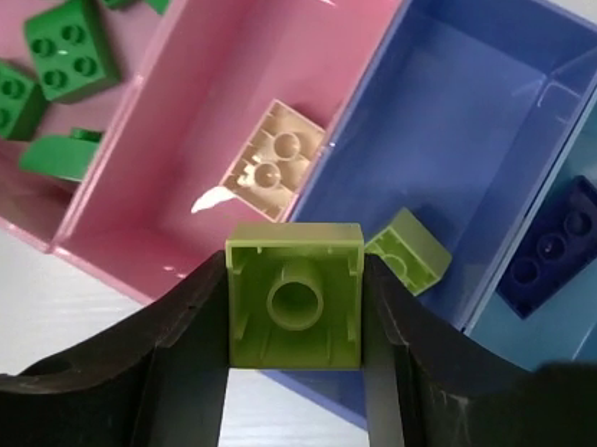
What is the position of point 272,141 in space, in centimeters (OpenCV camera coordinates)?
(-1.2, -3.7, 25.3)

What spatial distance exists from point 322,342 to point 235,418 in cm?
17.5

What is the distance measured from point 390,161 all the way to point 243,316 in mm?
155

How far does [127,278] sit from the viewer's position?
0.216m

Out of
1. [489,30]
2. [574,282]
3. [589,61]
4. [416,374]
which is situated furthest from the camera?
[574,282]

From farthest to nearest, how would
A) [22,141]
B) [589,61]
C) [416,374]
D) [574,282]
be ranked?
[22,141] > [574,282] > [589,61] > [416,374]

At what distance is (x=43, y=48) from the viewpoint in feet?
0.870

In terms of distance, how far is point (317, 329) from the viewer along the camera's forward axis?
13.3 centimetres

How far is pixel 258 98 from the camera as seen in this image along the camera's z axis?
27.4 cm

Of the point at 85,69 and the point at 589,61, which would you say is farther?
the point at 85,69

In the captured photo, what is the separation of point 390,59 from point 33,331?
0.226m

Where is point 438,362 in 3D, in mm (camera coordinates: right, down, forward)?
(19, 19, 77)

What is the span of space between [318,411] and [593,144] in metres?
0.184

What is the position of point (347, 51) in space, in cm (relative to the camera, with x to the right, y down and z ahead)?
(2.4, -8.3, 26.8)

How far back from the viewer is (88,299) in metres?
0.295

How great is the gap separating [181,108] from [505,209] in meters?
0.145

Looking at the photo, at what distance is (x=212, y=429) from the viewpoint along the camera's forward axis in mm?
117

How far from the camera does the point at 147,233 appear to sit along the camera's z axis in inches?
10.52

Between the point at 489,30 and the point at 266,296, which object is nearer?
the point at 266,296

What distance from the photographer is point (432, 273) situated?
0.237 metres

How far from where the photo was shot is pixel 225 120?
0.277m

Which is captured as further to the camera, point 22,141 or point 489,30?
point 22,141

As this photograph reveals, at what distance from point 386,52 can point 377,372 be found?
0.143m
